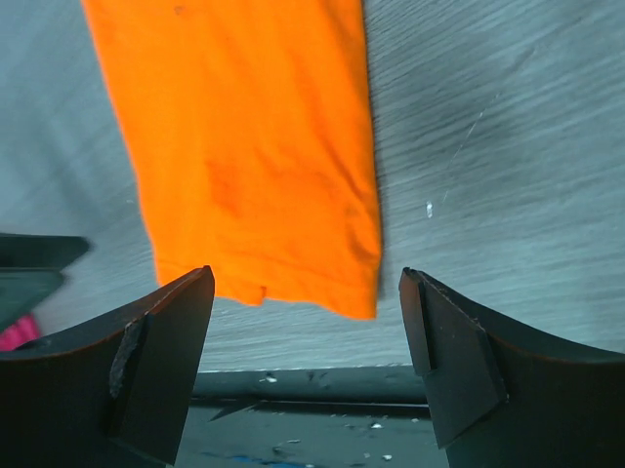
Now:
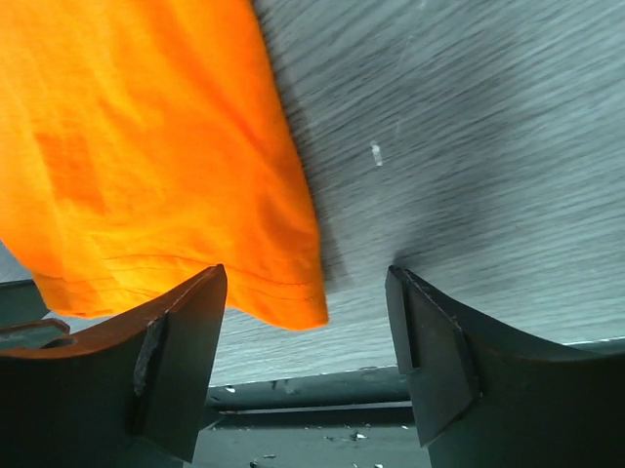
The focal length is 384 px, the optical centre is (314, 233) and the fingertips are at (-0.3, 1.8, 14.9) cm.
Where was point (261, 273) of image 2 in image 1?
[336, 276]
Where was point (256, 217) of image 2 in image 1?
[340, 236]
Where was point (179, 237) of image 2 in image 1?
[280, 243]
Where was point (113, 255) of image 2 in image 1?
[226, 251]
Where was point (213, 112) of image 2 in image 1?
[328, 165]
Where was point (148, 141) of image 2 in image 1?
[281, 178]
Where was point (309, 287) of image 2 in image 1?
[368, 290]
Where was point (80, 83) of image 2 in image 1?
[245, 135]
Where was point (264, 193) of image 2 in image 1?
[351, 222]
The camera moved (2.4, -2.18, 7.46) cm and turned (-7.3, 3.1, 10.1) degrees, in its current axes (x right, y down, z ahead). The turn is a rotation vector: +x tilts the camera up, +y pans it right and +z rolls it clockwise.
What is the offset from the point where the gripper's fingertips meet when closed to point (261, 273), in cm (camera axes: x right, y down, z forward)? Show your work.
Same point in image 1: (336, 276)
Lens distortion: small
With the camera's turn undone = (336, 276) rotated by (7.3, -3.1, -10.1) degrees = (318, 224)
Parallax in x = 318 - 261 = 57 px
Pixels from centre = 318 - 314 = 4 px
Depth = (focal length × move right - pixels from centre × move ahead) / parallax = (384 × 2.4 - 4 × 7.46) / 57 = (921.6 - 29.84) / 57 = 891.76 / 57 = 15.6 cm
Right of the camera = (x - centre x) × depth / focal length = (261 - 314) × 15.6 / 384 = -2.2 cm
Down from the camera = (y - centre y) × depth / focal length = (273 - 233) × 15.6 / 384 = 1.6 cm
Offset = (right, down, depth) - fingertips = (-2.2, 1.6, 15.6) - (-0.3, 1.8, 14.9) = (-1.9, -0.2, 0.7) cm
Is that point where the fingertips would close? maybe
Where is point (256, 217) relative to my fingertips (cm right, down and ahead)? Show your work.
Same point in image 1: (340, 236)
Lens distortion: small
With the camera's turn undone = (340, 236) rotated by (7.3, -3.1, -10.1) degrees = (315, 184)
Parallax in x = 315 - 256 = 59 px
Pixels from centre = 315 - 314 = 1 px
Depth = (focal length × move right - pixels from centre × move ahead) / parallax = (384 × 2.4 - 1 × 7.46) / 59 = (921.6 - 7.46) / 59 = 914.14 / 59 = 15.5 cm
Right of the camera = (x - centre x) × depth / focal length = (256 - 314) × 15.5 / 384 = -2.3 cm
Down from the camera = (y - centre y) × depth / focal length = (217 - 233) × 15.5 / 384 = -0.6 cm
Offset = (right, down, depth) - fingertips = (-2.3, -0.6, 15.5) - (-0.3, 1.8, 14.9) = (-2.0, -2.4, 0.6) cm
Is that point where the fingertips would close? no
